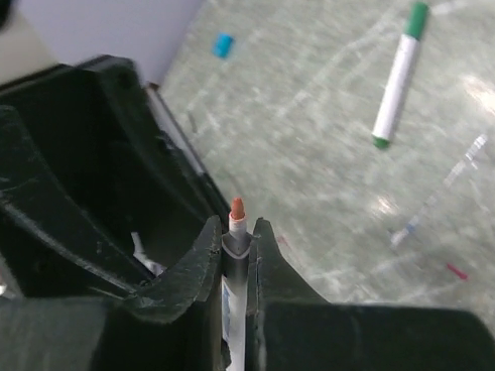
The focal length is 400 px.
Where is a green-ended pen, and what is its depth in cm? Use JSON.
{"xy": [410, 39], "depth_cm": 32.3}
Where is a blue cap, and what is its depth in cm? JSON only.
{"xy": [224, 40], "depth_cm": 54.0}
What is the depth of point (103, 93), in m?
0.162
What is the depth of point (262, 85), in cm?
47.3
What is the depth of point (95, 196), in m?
0.179
